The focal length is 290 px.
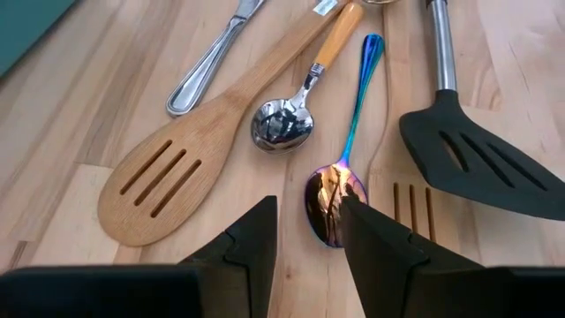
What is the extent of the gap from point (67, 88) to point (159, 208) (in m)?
0.119

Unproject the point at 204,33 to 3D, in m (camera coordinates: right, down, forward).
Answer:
(-0.068, -0.108, 0.240)

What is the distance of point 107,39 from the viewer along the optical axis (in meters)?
0.225

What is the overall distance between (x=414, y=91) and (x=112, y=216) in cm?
24.3

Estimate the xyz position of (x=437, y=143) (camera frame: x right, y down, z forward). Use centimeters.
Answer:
(10.0, -1.2, 18.6)

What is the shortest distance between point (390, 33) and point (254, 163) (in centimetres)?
17.9

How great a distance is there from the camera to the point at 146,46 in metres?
0.227

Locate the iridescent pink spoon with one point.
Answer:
[338,199]

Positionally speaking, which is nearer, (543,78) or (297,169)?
(297,169)

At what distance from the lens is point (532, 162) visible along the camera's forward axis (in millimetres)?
192

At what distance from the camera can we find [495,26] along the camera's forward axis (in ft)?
0.965

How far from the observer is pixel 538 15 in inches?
12.24

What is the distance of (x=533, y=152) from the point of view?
23.2 centimetres

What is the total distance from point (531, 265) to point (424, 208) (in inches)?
3.55

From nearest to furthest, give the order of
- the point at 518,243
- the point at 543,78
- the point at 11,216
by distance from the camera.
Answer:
the point at 11,216
the point at 518,243
the point at 543,78

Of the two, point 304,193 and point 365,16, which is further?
point 365,16

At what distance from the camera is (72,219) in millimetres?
167

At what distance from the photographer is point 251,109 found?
0.213 meters
